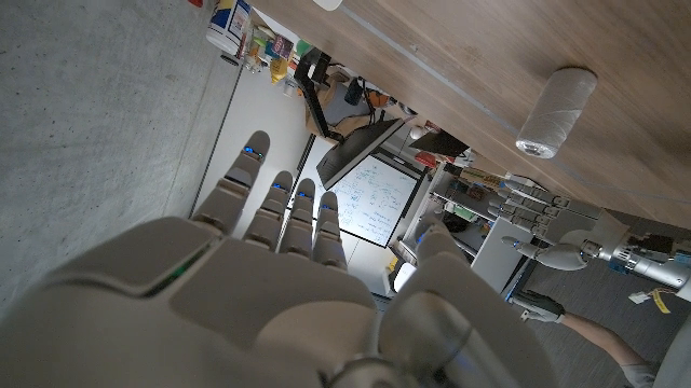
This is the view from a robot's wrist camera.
Has the point at <356, 134> got more than 60 centimetres of space between it and the camera? Answer: yes
The point at <397, 79>: less than 140 centimetres from camera? Answer: yes
Is the point at <592, 308> less than 70 centimetres out from the lens? Answer: no
How do the point at <406, 205> and the point at <599, 126> compare, which is closer to the camera? Answer: the point at <599, 126>
How far would I have to move to get from the point at <356, 134> to the point at <313, 40> in a straight line? Answer: about 52.4 centimetres
What is the depth value of the point at <356, 100>? Answer: about 123.7 centimetres
Tell me how far into the scene the point at <313, 40> sits, measured from the camera. Answer: about 62.5 centimetres
